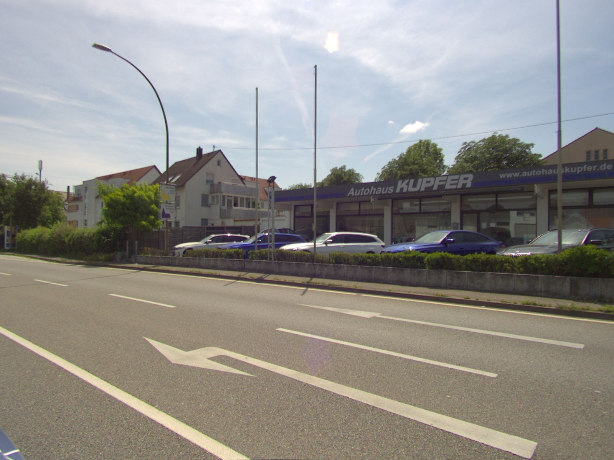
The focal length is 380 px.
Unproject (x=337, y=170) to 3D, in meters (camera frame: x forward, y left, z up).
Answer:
(54.45, -4.19, 8.15)

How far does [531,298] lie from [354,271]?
15.2 feet

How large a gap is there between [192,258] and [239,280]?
5.04 m

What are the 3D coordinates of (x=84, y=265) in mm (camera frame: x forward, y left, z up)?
(20175, 12142, -1879)

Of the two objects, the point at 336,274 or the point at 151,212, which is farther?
the point at 151,212

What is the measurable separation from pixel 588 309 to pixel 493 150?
124ft

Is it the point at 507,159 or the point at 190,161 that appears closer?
the point at 507,159

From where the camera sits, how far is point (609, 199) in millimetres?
18106

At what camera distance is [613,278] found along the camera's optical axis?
781 cm

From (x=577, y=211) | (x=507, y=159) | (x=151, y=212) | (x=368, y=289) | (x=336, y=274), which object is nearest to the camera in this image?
(x=368, y=289)

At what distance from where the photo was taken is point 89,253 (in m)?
23.3

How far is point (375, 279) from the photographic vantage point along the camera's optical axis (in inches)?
436

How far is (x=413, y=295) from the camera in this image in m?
8.92

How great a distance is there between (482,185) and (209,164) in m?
33.6

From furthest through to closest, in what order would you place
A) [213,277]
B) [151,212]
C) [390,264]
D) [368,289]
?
1. [151,212]
2. [213,277]
3. [390,264]
4. [368,289]

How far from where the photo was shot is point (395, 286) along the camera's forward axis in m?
10.3

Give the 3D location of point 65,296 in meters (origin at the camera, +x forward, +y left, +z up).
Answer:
(9.46, 6.18, -1.67)

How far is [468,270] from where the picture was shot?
975cm

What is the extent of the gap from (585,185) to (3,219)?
5840 cm

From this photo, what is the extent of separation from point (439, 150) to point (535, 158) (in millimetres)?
26945

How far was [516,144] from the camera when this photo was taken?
133 ft

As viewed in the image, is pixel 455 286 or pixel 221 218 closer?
pixel 455 286

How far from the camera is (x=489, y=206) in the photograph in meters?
22.4
